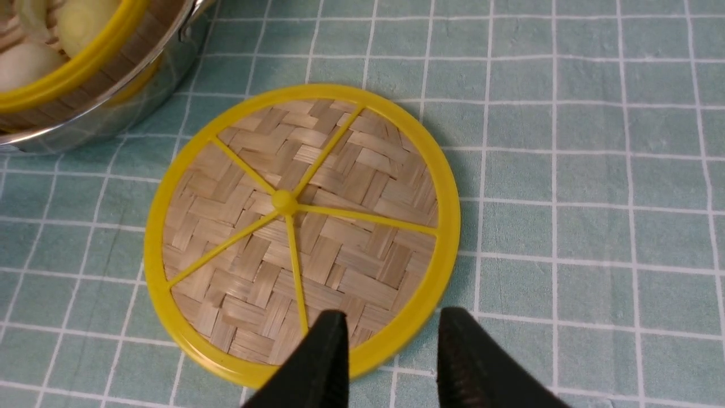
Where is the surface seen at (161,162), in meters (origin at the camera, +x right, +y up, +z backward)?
(-0.169, 0.040, -0.410)

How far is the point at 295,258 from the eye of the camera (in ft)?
1.074

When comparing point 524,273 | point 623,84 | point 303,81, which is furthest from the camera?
point 303,81

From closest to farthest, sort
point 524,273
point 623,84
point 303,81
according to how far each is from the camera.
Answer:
point 524,273 → point 623,84 → point 303,81

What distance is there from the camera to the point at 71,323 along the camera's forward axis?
370 mm

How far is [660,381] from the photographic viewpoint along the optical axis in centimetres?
30.0

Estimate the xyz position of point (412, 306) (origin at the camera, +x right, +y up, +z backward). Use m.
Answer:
(0.024, -0.057, -0.315)

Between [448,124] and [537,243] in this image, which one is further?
[448,124]

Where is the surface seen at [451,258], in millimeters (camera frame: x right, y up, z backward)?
(49, -29, -328)

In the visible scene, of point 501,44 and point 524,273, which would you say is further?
point 501,44

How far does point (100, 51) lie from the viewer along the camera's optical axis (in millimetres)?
355

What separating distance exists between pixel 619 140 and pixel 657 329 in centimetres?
13.0

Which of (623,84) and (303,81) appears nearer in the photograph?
(623,84)

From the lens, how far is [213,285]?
0.338 metres

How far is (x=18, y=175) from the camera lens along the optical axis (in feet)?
1.393

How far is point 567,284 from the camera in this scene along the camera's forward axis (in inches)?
12.94

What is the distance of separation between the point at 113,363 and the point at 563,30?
1.344 feet

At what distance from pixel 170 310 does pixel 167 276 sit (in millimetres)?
23

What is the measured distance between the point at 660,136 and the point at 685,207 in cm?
5.3

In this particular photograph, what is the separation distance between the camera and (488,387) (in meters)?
0.081

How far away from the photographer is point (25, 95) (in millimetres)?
353

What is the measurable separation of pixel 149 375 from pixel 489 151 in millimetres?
281

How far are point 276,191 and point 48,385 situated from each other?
208 millimetres
